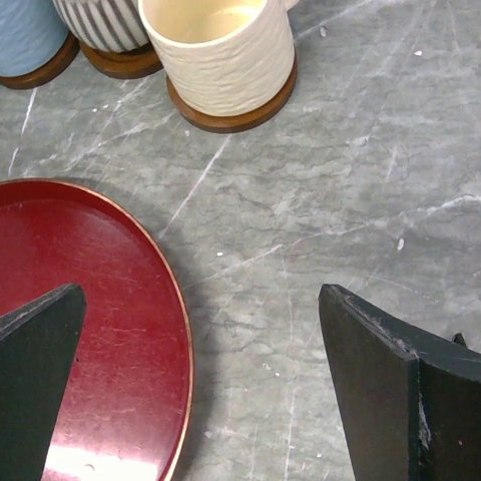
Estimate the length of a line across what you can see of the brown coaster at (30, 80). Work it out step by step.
Actual size ~ 7.9 cm
Edge pixels: (6, 86), (78, 47)
Size in the image = sqrt((78 - 6)**2 + (86 - 47)**2) = 82 px
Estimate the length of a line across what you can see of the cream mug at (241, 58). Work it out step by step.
Actual size ~ 10.0 cm
Edge pixels: (160, 58), (294, 58)
Size in the image = 294 - 160 = 134 px
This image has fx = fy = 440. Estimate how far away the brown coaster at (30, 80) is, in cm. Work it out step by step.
Distance from the camera = focal length * actual size / size in the image = 440 * 7.9 / 82 = 42.4 cm
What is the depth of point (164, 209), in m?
0.350
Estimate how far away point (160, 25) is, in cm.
29.7
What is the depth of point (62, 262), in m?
0.356
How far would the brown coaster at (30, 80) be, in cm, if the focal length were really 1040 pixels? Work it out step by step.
Distance from the camera = focal length * actual size / size in the image = 1040 * 7.9 / 82 = 100.2 cm
